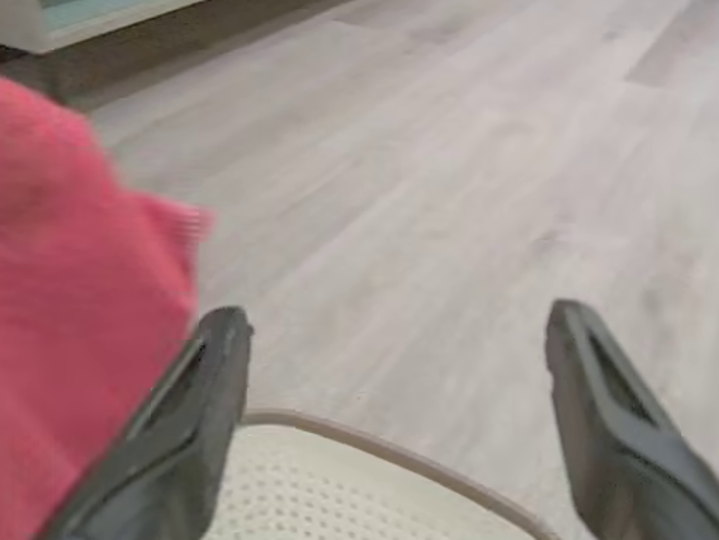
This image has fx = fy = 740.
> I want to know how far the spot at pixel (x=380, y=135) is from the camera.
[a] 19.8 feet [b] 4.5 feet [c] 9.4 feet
[b]
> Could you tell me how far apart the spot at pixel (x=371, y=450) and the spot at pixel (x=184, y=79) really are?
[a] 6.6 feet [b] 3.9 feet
[b]
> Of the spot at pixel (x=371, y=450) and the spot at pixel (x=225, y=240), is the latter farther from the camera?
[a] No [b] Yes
[b]
